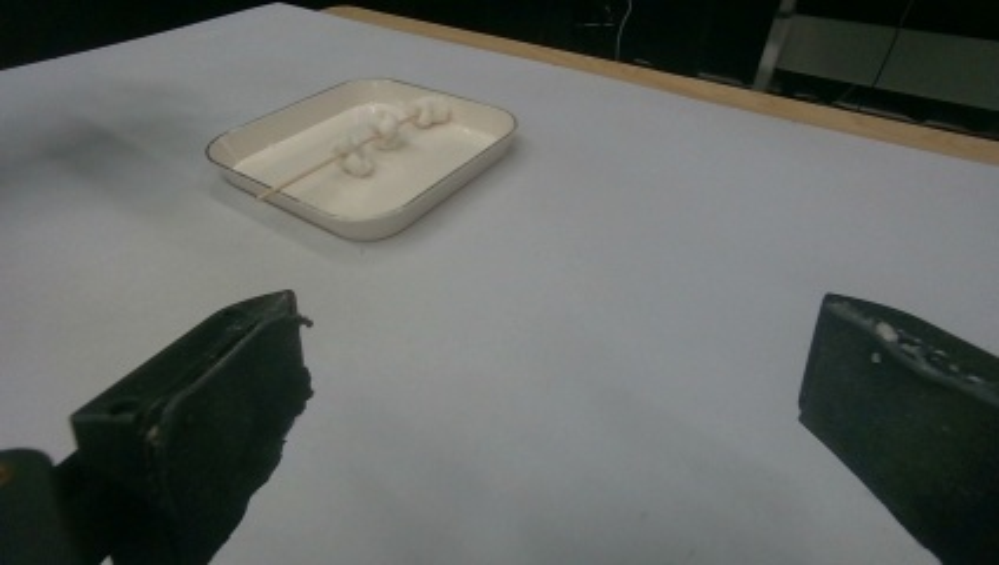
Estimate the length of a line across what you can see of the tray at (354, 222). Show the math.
Real size ≈ 15.8 cm
Opposite edges: (264, 201), (495, 106)
Size in pixels = √((495 - 264)² + (201 - 106)²) = 250 px
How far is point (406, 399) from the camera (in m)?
0.190
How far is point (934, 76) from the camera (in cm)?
128.4
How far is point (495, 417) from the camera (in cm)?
18.4
